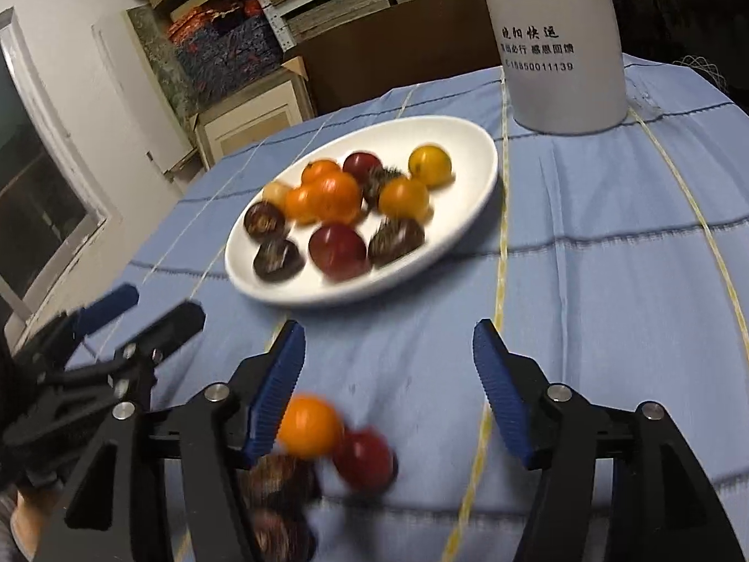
(1) Suppose the white thermos jug is moved to where the yellow fruit at (429, 163) now sits. Which way does it go in the image, left or right?
Solution: Left
(2) Suppose someone stood far beyond both objects, looking straight back toward the camera. Which would be nearer to them, the red fruit at (361, 458) or the yellow fruit at (429, 163)?
Solution: The yellow fruit
(3) If the robot visits the white thermos jug first and then the red fruit at (361, 458), which way does it travel between them, left or right?
Solution: Left
(4) If someone wrongly assumed the red fruit at (361, 458) and the white thermos jug were equally far from the camera, would they underestimate or overestimate how big the red fruit at (361, 458) is compared with the white thermos jug?
Solution: Overestimate
